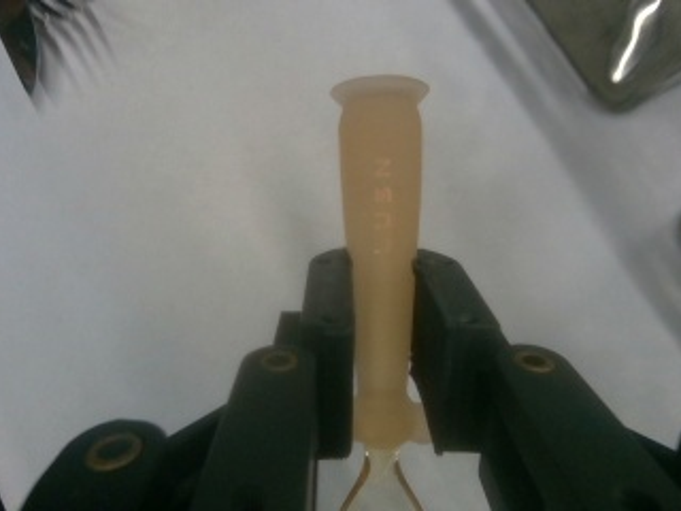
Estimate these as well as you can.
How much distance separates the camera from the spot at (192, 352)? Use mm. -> 156 millimetres.
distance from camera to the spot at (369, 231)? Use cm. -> 8.1 centimetres.
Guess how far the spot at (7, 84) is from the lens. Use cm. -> 17.5 centimetres.
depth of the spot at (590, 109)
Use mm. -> 169 millimetres.
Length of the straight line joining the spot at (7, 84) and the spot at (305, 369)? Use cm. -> 18.3 centimetres.
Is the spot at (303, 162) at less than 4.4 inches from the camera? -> No.
